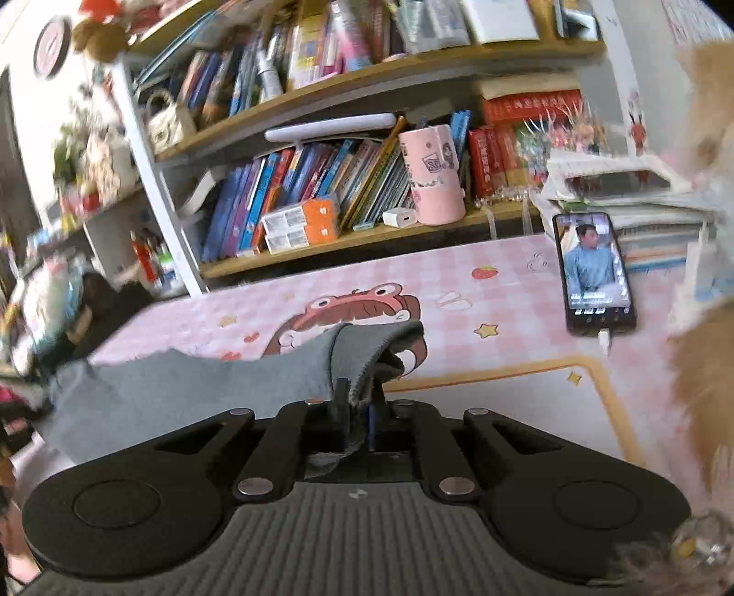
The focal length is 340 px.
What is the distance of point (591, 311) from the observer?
0.263 metres

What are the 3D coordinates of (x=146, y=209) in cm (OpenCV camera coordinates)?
(-70.4, -32.4, 97.3)

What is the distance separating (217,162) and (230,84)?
0.242 metres

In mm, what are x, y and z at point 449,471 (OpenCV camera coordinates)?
(19, 33, 61)

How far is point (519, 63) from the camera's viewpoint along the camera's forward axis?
0.447 m

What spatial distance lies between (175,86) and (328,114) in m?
0.338

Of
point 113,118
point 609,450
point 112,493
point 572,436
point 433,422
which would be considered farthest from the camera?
point 113,118

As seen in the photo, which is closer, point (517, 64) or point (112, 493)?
point (112, 493)

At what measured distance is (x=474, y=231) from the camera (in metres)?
0.583

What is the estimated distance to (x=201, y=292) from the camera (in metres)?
0.708

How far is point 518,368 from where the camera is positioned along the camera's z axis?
0.268 metres

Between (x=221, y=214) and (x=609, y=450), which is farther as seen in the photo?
(x=221, y=214)

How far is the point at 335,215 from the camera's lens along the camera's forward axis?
2.014 feet

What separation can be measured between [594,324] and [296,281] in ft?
1.566

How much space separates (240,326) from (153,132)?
47.0cm

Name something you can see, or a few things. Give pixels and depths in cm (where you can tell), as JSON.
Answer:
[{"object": "bookshelf", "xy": [382, 67], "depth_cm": 44.6}, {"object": "grey garment", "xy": [183, 390]}, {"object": "cartoon table mat", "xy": [482, 293], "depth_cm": 39.5}]

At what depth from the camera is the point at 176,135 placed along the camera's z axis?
56.0 cm

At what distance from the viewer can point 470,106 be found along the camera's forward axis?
22.16 inches
